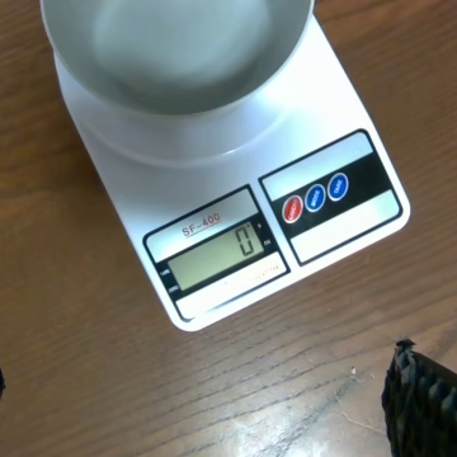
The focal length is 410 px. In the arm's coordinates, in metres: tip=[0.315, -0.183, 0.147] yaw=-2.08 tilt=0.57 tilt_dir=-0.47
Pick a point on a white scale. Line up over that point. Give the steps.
White scale: at (255, 189)
Going straight down, the gripper lands at: (198, 316)
Offset right in the image ≈ 0.032 m
Offset up in the image ≈ 0.070 m
Image right, in the arm's axes = (cos(yaw), sin(yaw)) = (cos(-2.08), sin(-2.08)) = (-0.487, -0.873)
Image up, in the arm's axes = (-sin(yaw), cos(yaw)) = (0.873, -0.487)
Move = offset right × image right + offset up × image up = 0.032 × (-0.487, -0.873) + 0.070 × (0.873, -0.487) = (0.046, -0.062) m
Target = tip + move = (0.315, -0.183) + (0.046, -0.062) = (0.361, -0.245) m
Distance to move = √(0.046² + (-0.062)²) = 0.077 m
Lined up before the move (within 0.02 m)? 0.077 ≥ 0.02, so no
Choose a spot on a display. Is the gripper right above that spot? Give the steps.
Display: at (232, 246)
Going straight down, the gripper lands at: (198, 316)
Offset right in the image ≈ 0.019 m
Offset up in the image ≈ 0.038 m
Image right, in the arm's axes = (cos(yaw), sin(yaw)) = (cos(-2.08), sin(-2.08)) = (-0.487, -0.873)
Image up, in the arm's axes = (-sin(yaw), cos(yaw)) = (0.873, -0.487)
Move = offset right × image right + offset up × image up = 0.019 × (-0.487, -0.873) + 0.038 × (0.873, -0.487) = (0.024, -0.035) m
Target = tip + move = (0.315, -0.183) + (0.024, -0.035) = (0.339, -0.218) m
Distance to move = √(0.024² + (-0.035)²) = 0.042 m
Lined up (within 0.02 m)? 0.042 ≥ 0.02, so no
